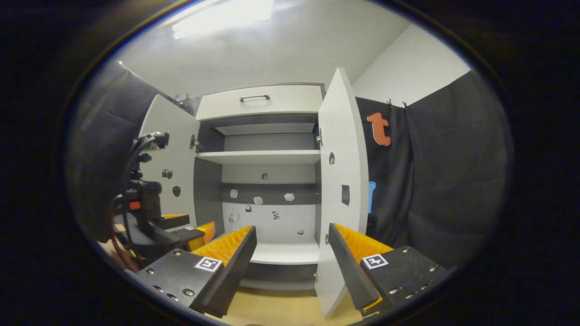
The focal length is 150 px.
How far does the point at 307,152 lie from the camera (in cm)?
49.4

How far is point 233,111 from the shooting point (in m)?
0.496

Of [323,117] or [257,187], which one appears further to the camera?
[257,187]

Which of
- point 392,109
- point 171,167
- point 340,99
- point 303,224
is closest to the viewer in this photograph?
point 340,99

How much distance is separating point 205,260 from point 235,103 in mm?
590

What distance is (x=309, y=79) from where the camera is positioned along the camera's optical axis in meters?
2.071

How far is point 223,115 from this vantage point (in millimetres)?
493

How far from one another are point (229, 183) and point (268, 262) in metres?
0.516

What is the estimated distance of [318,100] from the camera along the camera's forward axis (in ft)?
1.653

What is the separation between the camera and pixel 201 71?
145.2 cm

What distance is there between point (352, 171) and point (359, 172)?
26 mm

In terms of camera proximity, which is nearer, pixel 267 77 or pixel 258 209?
pixel 258 209

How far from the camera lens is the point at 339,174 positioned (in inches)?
11.84

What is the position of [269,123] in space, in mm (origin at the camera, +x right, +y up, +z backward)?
(-91, 210, -593)

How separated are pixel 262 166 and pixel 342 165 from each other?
22.05 inches

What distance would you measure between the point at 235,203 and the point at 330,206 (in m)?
0.576

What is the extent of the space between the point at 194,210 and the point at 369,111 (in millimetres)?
1265

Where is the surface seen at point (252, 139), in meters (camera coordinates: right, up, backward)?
(-0.218, 0.175, -0.789)

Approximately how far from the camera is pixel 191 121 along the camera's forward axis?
43.5 cm

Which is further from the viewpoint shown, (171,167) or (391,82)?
(391,82)

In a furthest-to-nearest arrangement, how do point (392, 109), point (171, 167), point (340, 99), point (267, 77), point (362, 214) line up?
point (267, 77) > point (392, 109) > point (171, 167) > point (340, 99) > point (362, 214)

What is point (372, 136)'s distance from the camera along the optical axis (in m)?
0.876

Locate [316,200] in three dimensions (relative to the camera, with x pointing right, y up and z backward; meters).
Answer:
(0.125, -0.182, -0.663)
